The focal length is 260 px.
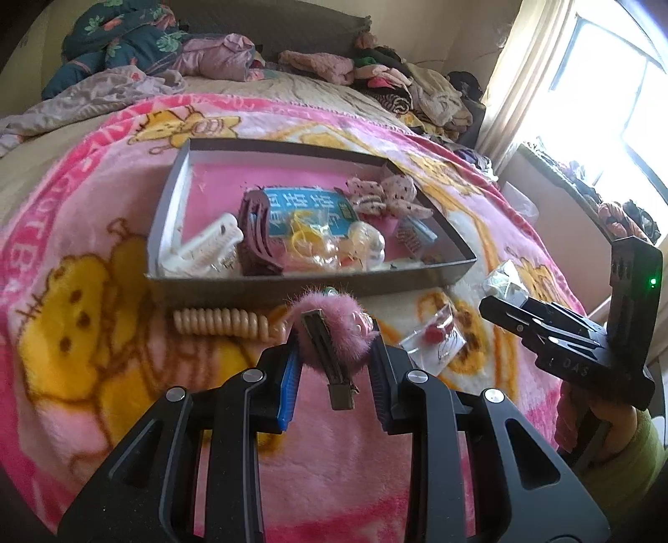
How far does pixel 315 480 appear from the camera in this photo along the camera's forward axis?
0.371ft

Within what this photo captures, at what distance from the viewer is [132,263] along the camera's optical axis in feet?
0.520

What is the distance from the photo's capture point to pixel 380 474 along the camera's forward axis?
125mm

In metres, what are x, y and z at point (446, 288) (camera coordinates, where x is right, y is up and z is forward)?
(0.123, -0.024, 0.263)

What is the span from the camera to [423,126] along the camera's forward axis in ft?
4.866

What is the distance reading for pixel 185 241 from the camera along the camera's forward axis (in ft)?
0.646

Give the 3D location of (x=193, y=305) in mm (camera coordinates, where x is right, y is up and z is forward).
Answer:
(-91, -25, 147)

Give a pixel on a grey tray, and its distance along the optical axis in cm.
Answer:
(166, 217), 18.0 cm

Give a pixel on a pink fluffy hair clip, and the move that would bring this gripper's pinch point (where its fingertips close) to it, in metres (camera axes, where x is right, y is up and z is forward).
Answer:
(338, 329), offset (0.002, 0.011, -0.037)

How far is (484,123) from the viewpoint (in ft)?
4.766

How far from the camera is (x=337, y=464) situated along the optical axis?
4.88 inches

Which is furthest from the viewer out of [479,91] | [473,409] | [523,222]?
[479,91]

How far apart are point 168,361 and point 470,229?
1.425 feet

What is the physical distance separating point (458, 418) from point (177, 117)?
57.4cm

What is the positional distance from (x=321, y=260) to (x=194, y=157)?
8.70 inches

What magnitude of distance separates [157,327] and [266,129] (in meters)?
0.403

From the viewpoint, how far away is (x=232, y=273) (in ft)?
0.546

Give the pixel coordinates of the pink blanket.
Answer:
(75, 334)

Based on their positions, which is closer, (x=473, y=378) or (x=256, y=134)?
(x=473, y=378)

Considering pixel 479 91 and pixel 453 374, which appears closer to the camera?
pixel 453 374
